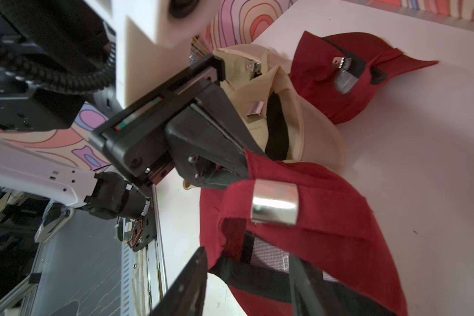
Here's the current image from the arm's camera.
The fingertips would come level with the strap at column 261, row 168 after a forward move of 2 cm.
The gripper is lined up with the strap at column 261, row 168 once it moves 1 cm to the right and 4 cm up.
